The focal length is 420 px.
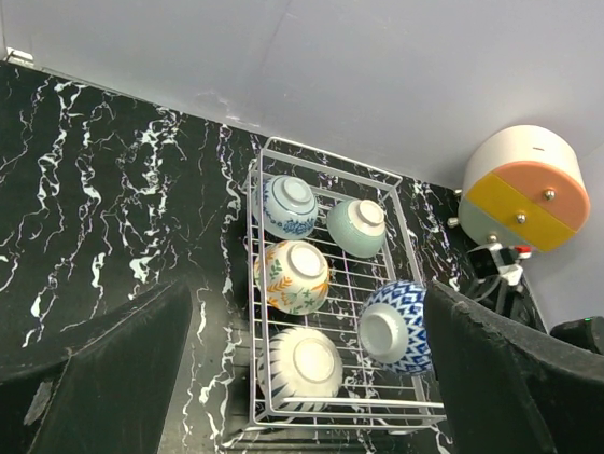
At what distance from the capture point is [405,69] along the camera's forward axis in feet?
2.606

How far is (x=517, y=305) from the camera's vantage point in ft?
1.621

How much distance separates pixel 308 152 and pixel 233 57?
249mm

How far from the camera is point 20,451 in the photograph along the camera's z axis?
0.064 meters

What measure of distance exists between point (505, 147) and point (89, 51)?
0.807 m

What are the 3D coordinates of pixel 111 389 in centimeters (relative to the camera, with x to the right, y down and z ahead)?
(-4.1, 3.5, 9.1)

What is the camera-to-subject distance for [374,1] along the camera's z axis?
27.36 inches

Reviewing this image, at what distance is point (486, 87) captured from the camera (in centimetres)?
83.6

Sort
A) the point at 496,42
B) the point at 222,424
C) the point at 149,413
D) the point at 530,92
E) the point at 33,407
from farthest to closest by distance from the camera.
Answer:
1. the point at 530,92
2. the point at 496,42
3. the point at 222,424
4. the point at 149,413
5. the point at 33,407

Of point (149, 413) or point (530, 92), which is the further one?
point (530, 92)

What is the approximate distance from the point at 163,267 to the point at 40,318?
161 millimetres

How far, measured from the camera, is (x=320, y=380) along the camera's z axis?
0.495m

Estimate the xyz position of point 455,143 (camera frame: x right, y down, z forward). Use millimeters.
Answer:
(349, -188, 949)

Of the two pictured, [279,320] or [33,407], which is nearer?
[33,407]

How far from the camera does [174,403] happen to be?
0.503 metres

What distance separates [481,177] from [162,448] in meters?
0.738

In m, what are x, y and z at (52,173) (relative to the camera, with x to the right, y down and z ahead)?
(-0.359, -0.077, 0.610)

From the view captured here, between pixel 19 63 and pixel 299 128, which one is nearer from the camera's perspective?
pixel 19 63

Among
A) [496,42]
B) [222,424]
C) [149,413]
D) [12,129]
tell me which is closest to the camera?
[149,413]

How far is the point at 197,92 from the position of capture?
0.795 meters

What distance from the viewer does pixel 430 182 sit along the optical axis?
1.035 metres

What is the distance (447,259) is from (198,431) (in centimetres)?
61.3

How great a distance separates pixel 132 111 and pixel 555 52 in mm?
784
